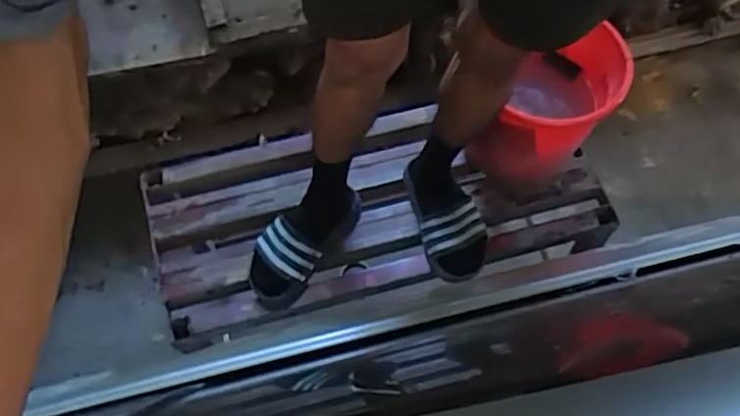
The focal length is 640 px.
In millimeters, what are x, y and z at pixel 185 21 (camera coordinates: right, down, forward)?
(-446, -451, 1548)

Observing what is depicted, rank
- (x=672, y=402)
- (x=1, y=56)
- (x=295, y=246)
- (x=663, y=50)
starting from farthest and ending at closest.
(x=663, y=50)
(x=295, y=246)
(x=672, y=402)
(x=1, y=56)

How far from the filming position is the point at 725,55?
2.089 m

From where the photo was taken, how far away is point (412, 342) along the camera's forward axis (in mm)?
699

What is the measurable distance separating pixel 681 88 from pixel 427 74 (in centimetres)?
86.0

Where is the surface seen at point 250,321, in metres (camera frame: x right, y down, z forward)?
(-0.202, 0.192, 1.090)

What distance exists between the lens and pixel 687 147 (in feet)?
6.527

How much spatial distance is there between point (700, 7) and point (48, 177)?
2.133m

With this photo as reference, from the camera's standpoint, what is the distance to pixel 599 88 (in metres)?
1.088

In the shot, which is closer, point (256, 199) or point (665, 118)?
point (256, 199)

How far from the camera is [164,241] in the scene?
46.81 inches

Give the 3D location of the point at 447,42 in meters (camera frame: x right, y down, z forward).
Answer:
(0.231, -0.496, 1.924)

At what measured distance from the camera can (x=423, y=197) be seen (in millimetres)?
1121

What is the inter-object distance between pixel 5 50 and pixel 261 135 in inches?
65.25

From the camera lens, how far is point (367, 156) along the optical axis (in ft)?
4.016

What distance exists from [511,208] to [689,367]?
0.800 meters

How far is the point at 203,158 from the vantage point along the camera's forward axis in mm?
1285

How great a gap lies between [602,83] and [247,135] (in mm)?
1129

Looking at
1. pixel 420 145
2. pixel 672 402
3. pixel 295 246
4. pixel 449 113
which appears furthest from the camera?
pixel 420 145

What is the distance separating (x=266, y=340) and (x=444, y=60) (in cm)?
117.0

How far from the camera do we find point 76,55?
30.9 centimetres

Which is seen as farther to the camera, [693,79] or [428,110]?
[693,79]

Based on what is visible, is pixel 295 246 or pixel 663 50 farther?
pixel 663 50
